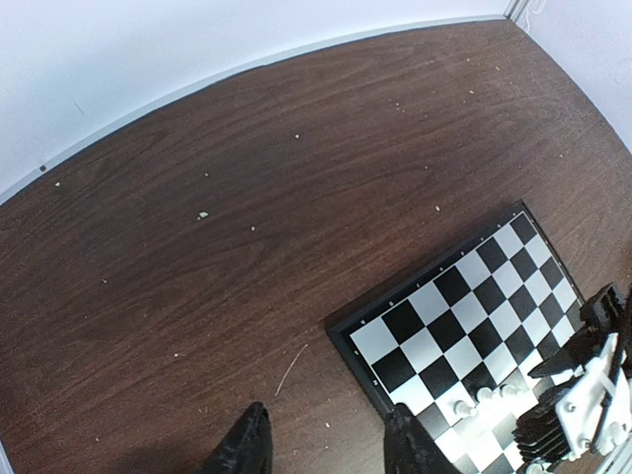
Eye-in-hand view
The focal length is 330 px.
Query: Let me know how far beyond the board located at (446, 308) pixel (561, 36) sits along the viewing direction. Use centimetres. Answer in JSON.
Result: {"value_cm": 20.7}
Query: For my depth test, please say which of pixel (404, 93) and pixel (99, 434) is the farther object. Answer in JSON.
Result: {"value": "pixel (404, 93)"}
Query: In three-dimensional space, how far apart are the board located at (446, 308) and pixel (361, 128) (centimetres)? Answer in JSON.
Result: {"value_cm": 22.8}
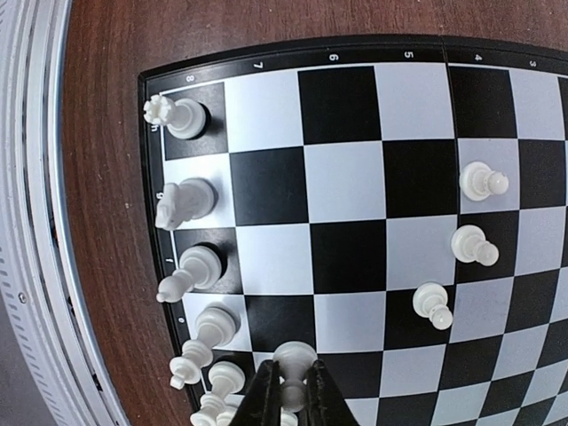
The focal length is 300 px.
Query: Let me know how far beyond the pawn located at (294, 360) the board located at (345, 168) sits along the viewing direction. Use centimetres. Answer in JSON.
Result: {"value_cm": 2.7}
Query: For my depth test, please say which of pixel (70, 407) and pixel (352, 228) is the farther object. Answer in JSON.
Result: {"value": "pixel (70, 407)"}
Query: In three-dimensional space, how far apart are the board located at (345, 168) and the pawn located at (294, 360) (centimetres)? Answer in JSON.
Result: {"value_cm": 7.4}
